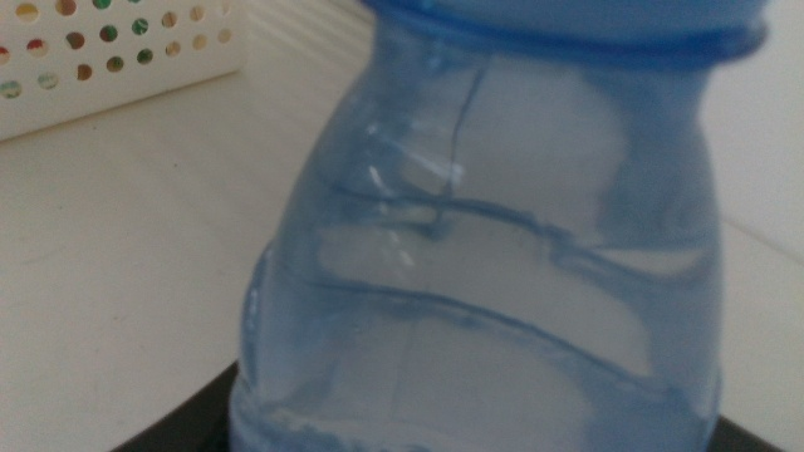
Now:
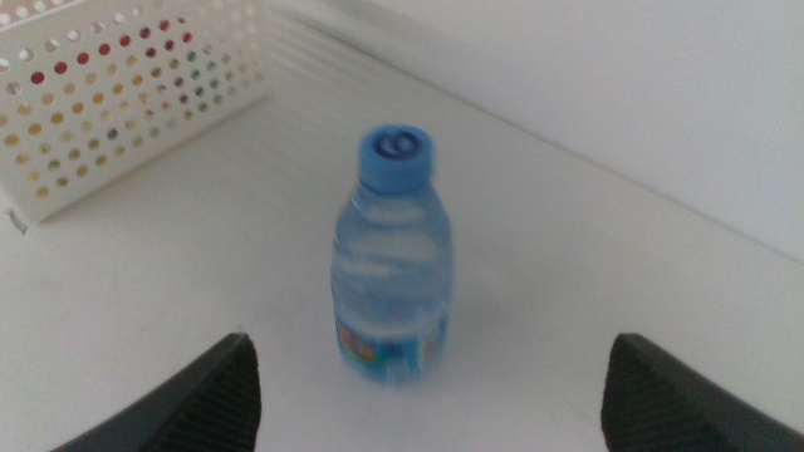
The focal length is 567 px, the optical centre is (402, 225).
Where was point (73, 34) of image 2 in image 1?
out of view
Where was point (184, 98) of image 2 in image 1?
[75, 38]
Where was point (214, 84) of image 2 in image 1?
[138, 27]
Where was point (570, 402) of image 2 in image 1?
out of view
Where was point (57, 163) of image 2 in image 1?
out of view
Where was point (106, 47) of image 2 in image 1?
out of view
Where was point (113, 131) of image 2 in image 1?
out of view
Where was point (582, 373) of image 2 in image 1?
out of view
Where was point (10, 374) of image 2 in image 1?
out of view
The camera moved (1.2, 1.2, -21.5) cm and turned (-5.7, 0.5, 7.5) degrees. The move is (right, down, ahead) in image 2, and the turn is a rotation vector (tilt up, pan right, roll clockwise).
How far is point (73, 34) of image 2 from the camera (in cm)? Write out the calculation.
In image 1: out of view, so can't triangulate
Depth ≈ 37.6 cm
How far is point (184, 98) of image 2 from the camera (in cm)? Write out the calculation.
In image 1: (75, 38)
Lens distortion: small
Without the rotation = (75, 38) rotated by (5.7, -0.5, -7.5) degrees = (30, 19)
Disparity in x = 30 - 184 = -154 px
Pixels from centre = 30 - 402 = -372 px
Depth = (focal length × move right - pixels from centre × move ahead) / disparity = (567 × 1.2 - (-372) × (-21.5)) / (-154) = (680.4 - 7998) / (-154) = -7317.6 / (-154) = 47.5 cm
